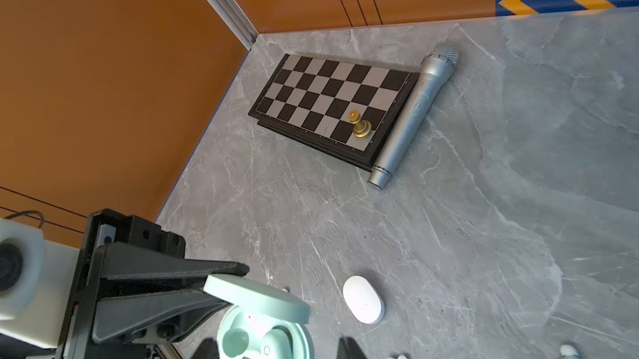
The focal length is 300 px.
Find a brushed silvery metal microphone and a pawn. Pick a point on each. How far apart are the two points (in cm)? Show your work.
Brushed silvery metal microphone: pixel (410, 115), depth ≈ 45.5 cm
Pawn: pixel (361, 129), depth ≈ 47.0 cm
Difference across the image ≈ 7.2 cm
Depth difference = 47.0 - 45.5 = 1.5 cm
Distance = √(difference across the image² + depth difference²) = √(7.2² + 1.5²) = 7.4 cm
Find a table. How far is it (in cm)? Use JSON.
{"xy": [554, 199], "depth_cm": 34.8}
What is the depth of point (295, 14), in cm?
74.7
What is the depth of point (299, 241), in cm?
51.5
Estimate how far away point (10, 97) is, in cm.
57.4
